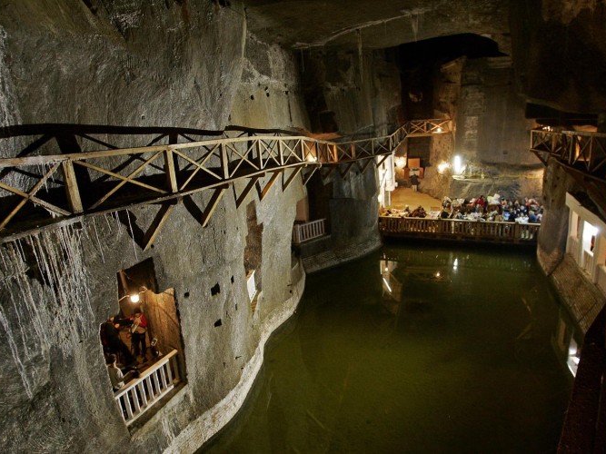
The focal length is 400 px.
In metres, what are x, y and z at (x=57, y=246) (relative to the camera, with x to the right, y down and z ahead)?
(-2.93, 0.23, 4.86)

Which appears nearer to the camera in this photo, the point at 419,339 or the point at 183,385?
the point at 183,385

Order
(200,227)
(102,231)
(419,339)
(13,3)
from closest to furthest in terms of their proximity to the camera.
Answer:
(13,3), (102,231), (200,227), (419,339)

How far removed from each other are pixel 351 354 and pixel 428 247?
29.7 feet

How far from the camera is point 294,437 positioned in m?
8.12

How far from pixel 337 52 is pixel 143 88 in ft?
34.3

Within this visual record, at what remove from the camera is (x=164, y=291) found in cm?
707

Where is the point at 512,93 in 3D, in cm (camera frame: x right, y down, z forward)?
(1028, -652, 1930)

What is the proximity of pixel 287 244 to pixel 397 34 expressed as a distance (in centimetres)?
804

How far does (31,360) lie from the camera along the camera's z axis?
15.5ft

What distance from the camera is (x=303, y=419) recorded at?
8565 mm

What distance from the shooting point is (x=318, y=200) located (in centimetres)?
1621

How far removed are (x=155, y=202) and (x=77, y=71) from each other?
1.89 m

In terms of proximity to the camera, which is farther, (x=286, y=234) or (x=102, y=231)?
(x=286, y=234)

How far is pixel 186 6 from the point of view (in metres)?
6.56

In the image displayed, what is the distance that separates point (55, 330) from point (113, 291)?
866 millimetres

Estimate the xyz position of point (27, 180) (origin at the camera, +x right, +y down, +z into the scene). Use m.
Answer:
(-3.20, -0.55, 4.74)

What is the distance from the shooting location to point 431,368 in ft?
31.6

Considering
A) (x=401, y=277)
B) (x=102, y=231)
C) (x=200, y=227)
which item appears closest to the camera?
(x=102, y=231)

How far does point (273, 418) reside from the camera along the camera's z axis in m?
8.72

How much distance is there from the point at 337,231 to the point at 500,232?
7.06m

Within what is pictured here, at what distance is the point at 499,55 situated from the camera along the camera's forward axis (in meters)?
19.1
